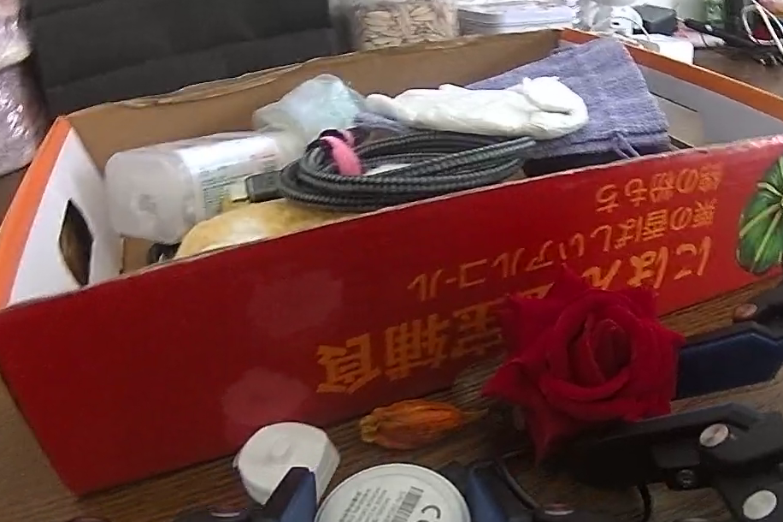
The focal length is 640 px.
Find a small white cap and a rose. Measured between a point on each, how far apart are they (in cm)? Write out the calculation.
Small white cap: pixel (276, 448), depth ≈ 17.9 cm
Rose: pixel (594, 355), depth ≈ 16.4 cm
Gap in the image plane ≈ 9.1 cm
Depth gap = 17.9 - 16.4 = 1.5 cm
Straight-line distance = √(gap in the image plane² + depth gap²) = √(9.1² + 1.5²) = 9.2 cm
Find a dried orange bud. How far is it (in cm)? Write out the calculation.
Location: (404, 425)
Edge pixels: (360, 424), (466, 424)
Size in pixels = 466 - 360 = 106 px
True size ≈ 3.2 cm
Depth = focal length × true size / size in pixels = 640 × 3.2 / 106 = 19.3 cm
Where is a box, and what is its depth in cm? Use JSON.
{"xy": [133, 370], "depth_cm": 16.1}
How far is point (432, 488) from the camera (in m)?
0.151
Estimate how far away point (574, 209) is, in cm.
18.5
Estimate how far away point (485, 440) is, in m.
0.191
